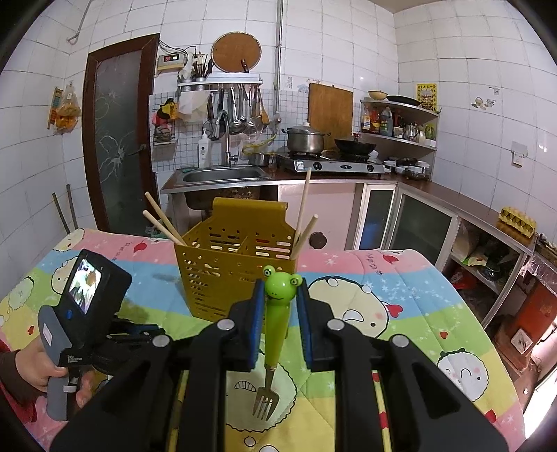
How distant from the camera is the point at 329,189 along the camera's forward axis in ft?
4.209

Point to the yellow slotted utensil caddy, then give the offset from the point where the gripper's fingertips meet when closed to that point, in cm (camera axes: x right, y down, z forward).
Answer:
(223, 278), offset (-6.8, 2.4, 12.0)

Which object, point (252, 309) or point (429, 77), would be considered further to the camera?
point (429, 77)

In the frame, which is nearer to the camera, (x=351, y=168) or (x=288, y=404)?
(x=288, y=404)

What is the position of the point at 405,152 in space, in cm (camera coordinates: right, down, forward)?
(124.3, -74.9, 174.6)

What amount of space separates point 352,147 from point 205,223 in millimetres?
1333

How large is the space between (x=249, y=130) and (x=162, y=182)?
2.473 feet

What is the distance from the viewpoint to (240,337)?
0.073 metres

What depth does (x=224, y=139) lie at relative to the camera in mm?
1388

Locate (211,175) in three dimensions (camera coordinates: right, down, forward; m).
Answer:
(-0.401, -0.317, 1.206)

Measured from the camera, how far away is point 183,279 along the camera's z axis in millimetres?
266

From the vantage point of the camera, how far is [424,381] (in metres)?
0.043

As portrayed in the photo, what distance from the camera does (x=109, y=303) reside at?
0.449ft

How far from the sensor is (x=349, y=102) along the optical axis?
1570 mm

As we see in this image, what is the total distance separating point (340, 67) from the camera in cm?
142.3

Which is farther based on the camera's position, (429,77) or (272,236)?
(429,77)

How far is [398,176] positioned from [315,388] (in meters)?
1.750

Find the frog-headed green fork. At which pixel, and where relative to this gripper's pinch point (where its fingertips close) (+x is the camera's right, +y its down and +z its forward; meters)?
[275, 313], offset (-0.003, 0.009, -0.021)

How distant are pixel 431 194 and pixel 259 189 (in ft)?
3.563
